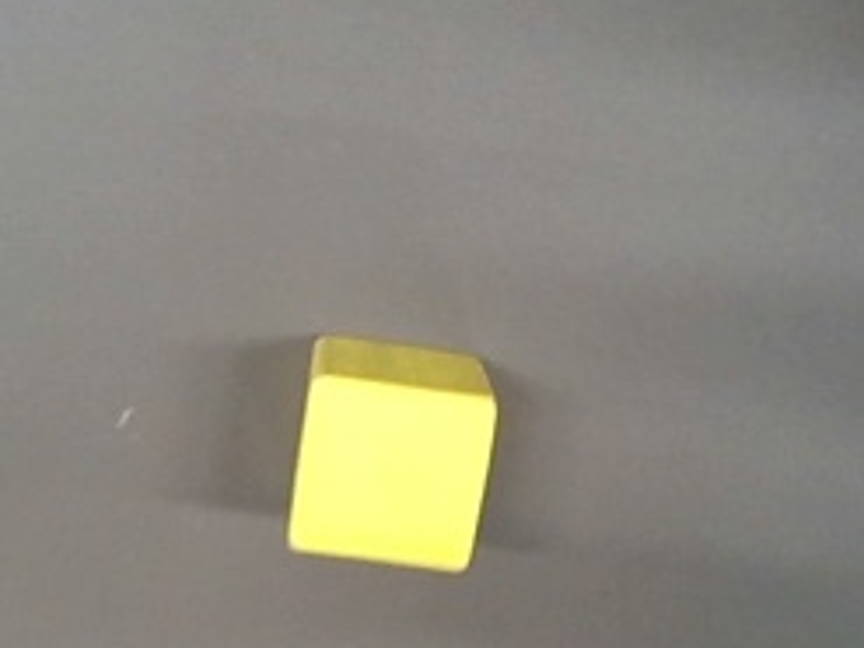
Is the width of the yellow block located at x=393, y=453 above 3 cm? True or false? true
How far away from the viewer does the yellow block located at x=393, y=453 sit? About 36.2 cm.
